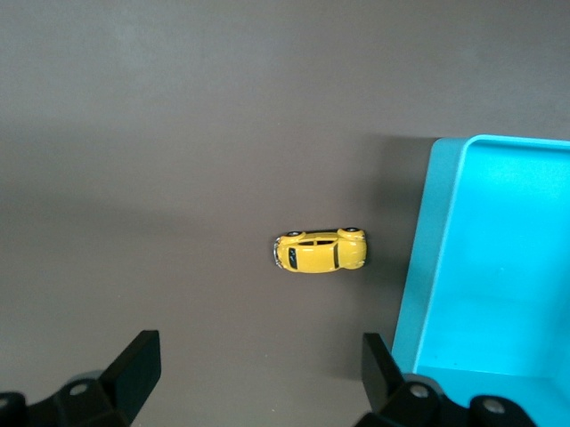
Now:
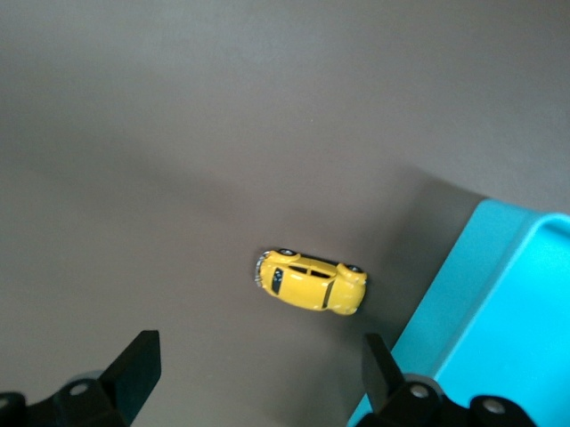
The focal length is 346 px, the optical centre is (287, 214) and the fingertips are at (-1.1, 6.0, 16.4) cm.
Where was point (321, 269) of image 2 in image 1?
[324, 237]
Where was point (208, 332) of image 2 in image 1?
[252, 317]
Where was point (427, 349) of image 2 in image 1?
[423, 279]
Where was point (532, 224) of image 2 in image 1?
[462, 149]
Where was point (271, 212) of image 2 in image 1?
[271, 205]
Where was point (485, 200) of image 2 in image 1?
[436, 140]
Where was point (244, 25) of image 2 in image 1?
[202, 67]
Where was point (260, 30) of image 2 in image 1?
[216, 67]
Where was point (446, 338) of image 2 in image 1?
[432, 265]
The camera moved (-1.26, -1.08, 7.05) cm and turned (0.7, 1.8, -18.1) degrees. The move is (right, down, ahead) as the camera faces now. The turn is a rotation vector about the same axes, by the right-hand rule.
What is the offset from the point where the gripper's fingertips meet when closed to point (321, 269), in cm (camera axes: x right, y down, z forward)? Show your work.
In image 1: (324, 237)
Lens distortion: small
Without the rotation = (324, 237) rotated by (-0.7, -1.8, 18.1) degrees = (304, 250)
Shift in y = 250 - 269 = -19 px
Pixels from centre = 250 - 214 = 36 px
Depth = (focal length * move down - pixels from centre * move ahead) / shift = (346 * (-1.08) - 36 * 7.05) / (-19) = (-373.68 - 253.8) / (-19) = -627.48 / (-19) = 33.0 cm
Right of the camera = (x - centre x) * depth / focal length = (321 - 287) * 33.0 / 346 = 3.2 cm
Down from the camera = (y - centre y) * depth / focal length = (269 - 214) * 33.0 / 346 = 5.2 cm
From the fingertips = (right, down, depth) - fingertips = (3.2, 5.2, 33.0) - (-1.1, 6.0, 16.4) = (4.3, -0.8, 16.6) cm
Between the fingers? no
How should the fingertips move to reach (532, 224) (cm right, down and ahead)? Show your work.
In image 1: (462, 149)
Lens distortion: small
Without the rotation = (462, 149) rotated by (-0.7, -1.8, 18.1) degrees = (459, 209)
Shift in x = 459 - 532 = -73 px
Pixels from centre = 459 - 287 = 172 px
Depth = (focal length * move right - pixels from centre * move ahead) / shift = (346 * (-1.26) - 172 * 7.05) / (-73) = (-435.96 - 1212.6) / (-73) = -1648.56 / (-73) = 22.6 cm
Right of the camera ≈ 16.2 cm
Down from the camera ≈ 0.6 cm
From the fingertips = (right, down, depth) - fingertips = (16.2, 0.6, 22.6) - (-1.1, 6.0, 16.4) = (17.3, -5.4, 6.2) cm
Between the fingers? no
